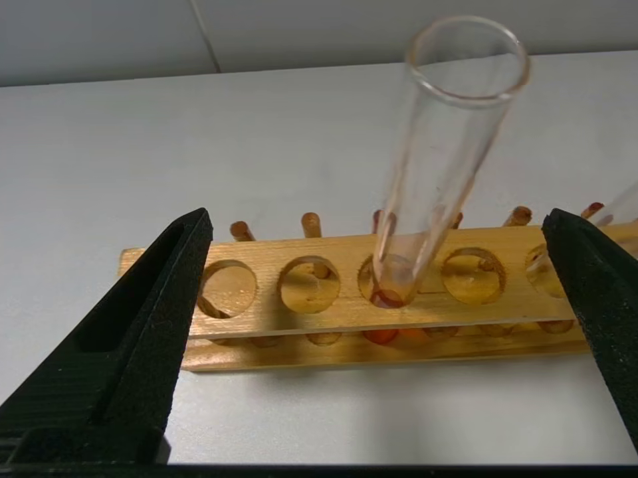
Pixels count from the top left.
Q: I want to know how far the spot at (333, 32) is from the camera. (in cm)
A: 31.0 centimetres
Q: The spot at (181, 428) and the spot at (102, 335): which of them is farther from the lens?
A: the spot at (181, 428)
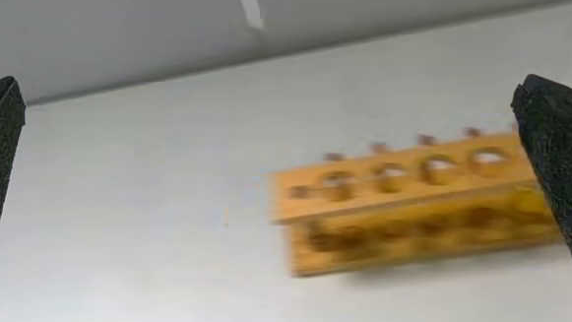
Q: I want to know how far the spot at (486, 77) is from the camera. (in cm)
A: 54.0 centimetres
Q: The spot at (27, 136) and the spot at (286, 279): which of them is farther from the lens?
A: the spot at (27, 136)
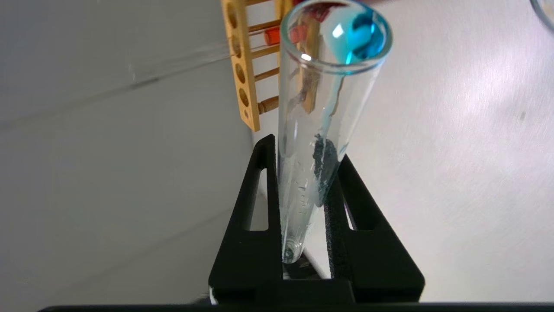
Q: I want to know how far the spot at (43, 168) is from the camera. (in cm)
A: 46.2 centimetres
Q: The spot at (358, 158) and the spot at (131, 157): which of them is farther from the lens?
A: the spot at (131, 157)
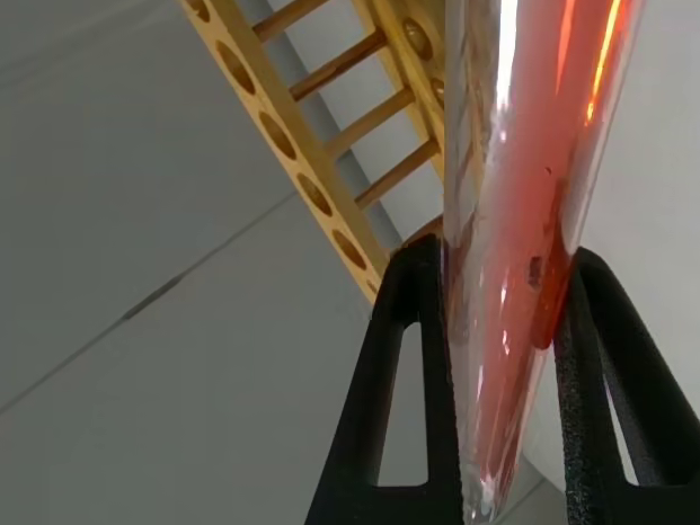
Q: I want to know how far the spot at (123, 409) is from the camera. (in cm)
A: 53.3 centimetres
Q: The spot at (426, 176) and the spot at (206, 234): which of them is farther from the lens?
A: the spot at (206, 234)
